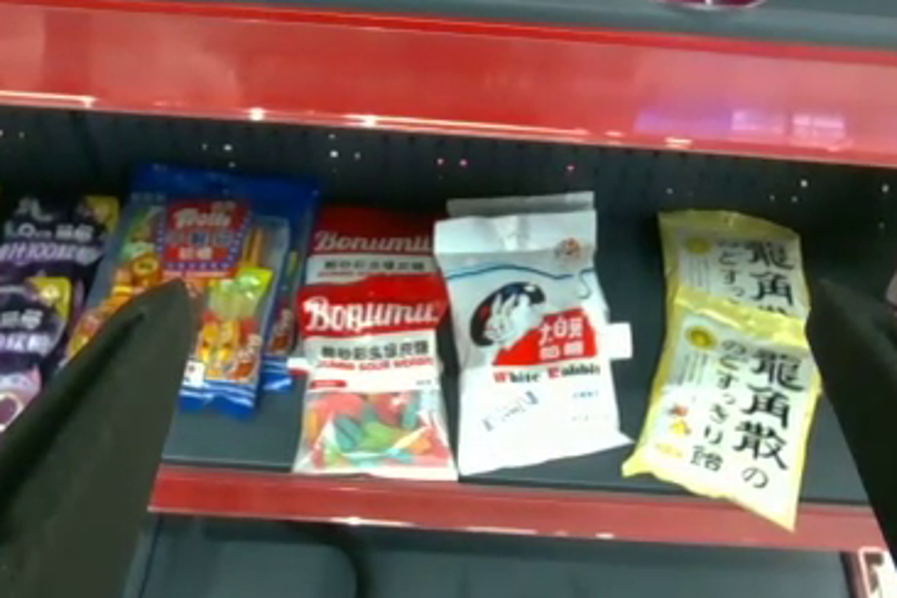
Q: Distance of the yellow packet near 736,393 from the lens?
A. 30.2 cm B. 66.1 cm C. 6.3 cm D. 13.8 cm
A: B. 66.1 cm
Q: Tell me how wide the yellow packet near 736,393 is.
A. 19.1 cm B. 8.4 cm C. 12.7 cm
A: C. 12.7 cm
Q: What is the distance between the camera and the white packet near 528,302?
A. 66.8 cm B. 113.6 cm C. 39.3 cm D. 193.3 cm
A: A. 66.8 cm
